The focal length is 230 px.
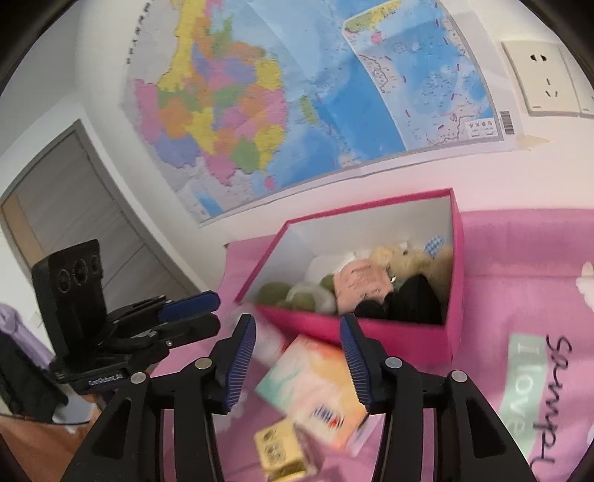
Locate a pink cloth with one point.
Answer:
[519,260]

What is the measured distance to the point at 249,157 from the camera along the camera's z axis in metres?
0.405

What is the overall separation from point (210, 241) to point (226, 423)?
28.51 inches

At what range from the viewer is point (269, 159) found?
38.5 cm

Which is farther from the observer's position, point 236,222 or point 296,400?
point 236,222

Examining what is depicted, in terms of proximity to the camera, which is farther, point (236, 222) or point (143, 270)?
point (143, 270)

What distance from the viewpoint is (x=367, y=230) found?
32.8 cm

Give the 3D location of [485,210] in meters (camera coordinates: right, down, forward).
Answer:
(0.243, -0.066, 0.219)

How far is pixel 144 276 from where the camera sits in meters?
1.234

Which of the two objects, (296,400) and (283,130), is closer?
(296,400)

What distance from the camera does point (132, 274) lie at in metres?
1.177

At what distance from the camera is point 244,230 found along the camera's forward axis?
2.069 feet

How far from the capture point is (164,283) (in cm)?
132.5

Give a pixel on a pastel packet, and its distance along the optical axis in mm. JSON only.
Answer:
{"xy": [316, 386], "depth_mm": 190}

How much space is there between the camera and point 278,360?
0.803ft

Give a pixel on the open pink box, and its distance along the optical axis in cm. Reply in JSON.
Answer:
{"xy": [408, 334], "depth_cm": 15.0}

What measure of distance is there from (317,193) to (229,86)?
25.3 centimetres

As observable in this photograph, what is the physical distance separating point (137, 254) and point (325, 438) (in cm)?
150.4

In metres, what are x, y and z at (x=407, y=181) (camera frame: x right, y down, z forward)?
(0.149, -0.110, 0.275)

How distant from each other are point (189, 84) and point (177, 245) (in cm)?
110.2

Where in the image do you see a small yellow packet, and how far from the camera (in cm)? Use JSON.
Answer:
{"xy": [282, 451], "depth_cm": 17.4}
